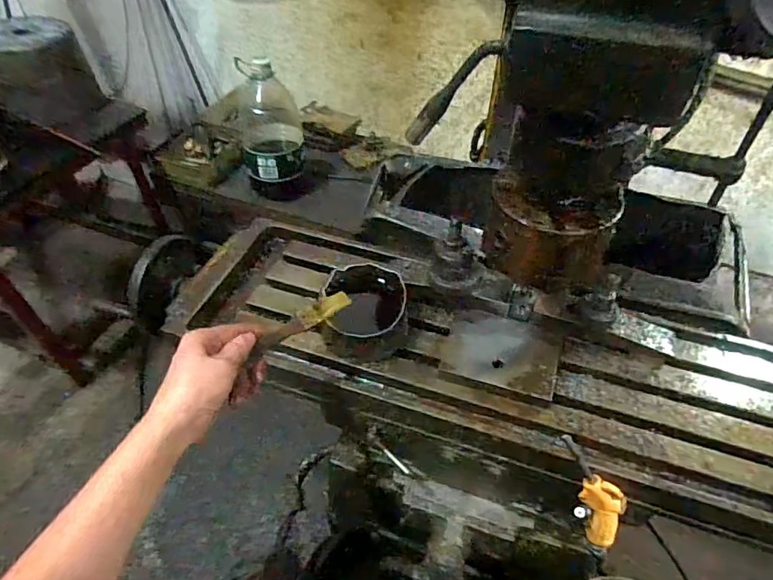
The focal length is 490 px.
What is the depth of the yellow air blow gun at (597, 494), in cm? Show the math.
Edges: (561, 436), (613, 546)
Physical size ≈ 13.1 cm
Size in the image = sqrt((613 - 561)^2 + (546 - 436)^2) = 122 px
Distance = focal length * physical size / size in the image = 490 * 13.1 / 122 = 52.6 cm
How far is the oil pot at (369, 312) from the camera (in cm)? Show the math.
Edges: (365, 263), (365, 362)
Physical size ≈ 11.9 cm
Size in the image = 362 - 263 = 99 px
Distance = focal length * physical size / size in the image = 490 * 11.9 / 99 = 58.9 cm
